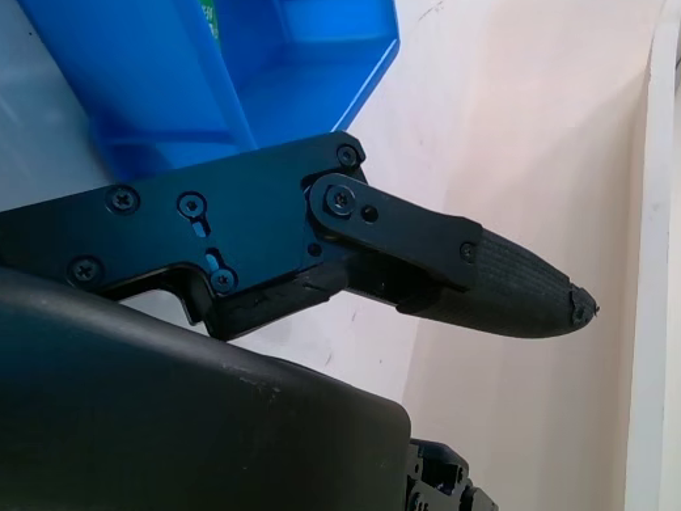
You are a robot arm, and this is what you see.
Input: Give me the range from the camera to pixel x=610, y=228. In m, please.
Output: 0.649
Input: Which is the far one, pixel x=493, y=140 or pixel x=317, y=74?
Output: pixel x=493, y=140
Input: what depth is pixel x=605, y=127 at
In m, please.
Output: 0.676
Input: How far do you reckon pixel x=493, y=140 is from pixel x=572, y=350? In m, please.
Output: 0.303
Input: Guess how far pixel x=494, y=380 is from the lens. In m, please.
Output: 0.611
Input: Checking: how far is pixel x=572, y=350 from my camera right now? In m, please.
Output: 0.602
